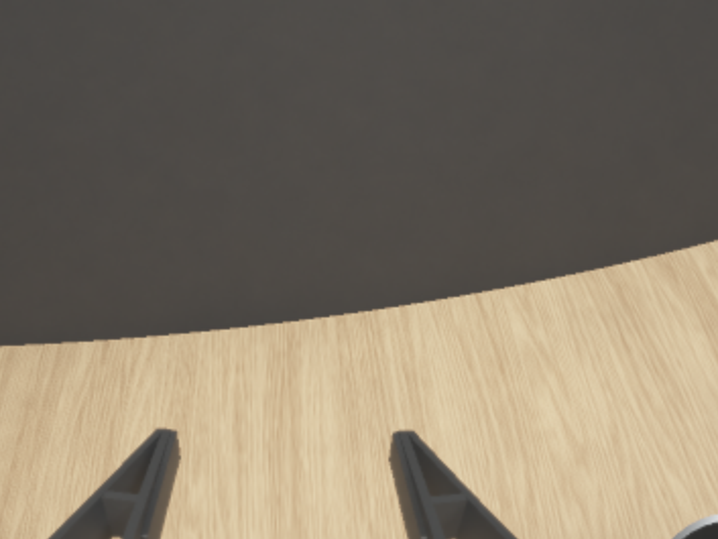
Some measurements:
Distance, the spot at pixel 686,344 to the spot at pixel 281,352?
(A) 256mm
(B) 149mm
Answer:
A
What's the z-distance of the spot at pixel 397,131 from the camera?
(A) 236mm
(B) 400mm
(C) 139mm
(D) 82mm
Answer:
A
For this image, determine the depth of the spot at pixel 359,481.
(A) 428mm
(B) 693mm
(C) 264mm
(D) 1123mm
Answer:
C
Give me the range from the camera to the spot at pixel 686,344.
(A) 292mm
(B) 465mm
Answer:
A
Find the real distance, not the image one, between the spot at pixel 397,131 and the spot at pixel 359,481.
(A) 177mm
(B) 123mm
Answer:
A
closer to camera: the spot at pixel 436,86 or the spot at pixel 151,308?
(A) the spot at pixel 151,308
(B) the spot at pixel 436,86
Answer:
B
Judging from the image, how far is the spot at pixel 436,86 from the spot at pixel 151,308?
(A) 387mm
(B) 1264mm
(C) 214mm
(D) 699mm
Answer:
C
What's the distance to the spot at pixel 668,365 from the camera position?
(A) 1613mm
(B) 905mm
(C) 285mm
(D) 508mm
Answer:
C
